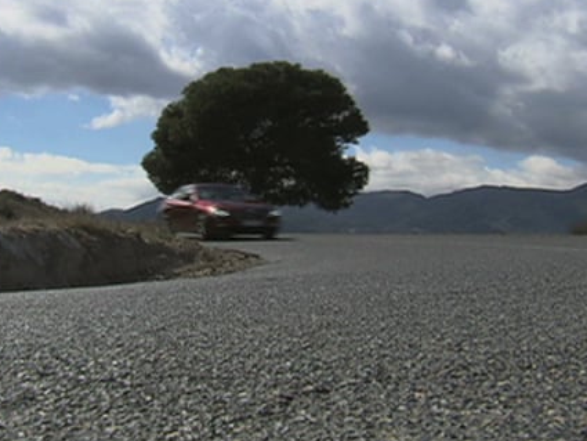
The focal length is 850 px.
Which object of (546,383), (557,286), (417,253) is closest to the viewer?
(546,383)

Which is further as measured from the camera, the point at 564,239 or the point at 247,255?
the point at 564,239

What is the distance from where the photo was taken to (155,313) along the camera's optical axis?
4.21 meters

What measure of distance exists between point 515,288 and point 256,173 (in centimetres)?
3552

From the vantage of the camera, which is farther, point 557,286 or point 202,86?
point 202,86

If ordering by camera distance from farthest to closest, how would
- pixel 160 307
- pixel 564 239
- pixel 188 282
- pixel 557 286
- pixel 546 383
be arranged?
pixel 564 239
pixel 188 282
pixel 557 286
pixel 160 307
pixel 546 383

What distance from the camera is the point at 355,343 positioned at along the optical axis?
3.13 meters

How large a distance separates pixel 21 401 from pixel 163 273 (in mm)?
10326

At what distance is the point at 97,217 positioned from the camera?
1402 cm

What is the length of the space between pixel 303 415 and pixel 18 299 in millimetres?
4116

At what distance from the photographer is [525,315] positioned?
3930mm

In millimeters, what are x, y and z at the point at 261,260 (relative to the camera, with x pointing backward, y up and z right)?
(-12250, -581, -466)

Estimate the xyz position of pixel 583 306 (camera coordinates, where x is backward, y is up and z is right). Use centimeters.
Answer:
(-434, -43, 142)

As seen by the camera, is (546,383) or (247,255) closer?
(546,383)

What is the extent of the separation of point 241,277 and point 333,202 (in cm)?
3268

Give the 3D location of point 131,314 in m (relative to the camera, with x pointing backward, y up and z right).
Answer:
(-4.17, -0.47, -0.80)

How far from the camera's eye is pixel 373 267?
26.3ft

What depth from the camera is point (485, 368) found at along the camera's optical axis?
2657 mm

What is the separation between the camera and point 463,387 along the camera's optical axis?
238 cm

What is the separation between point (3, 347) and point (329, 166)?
123ft

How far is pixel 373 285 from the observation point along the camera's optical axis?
223 inches

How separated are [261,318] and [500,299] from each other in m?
1.45

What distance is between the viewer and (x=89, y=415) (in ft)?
6.70
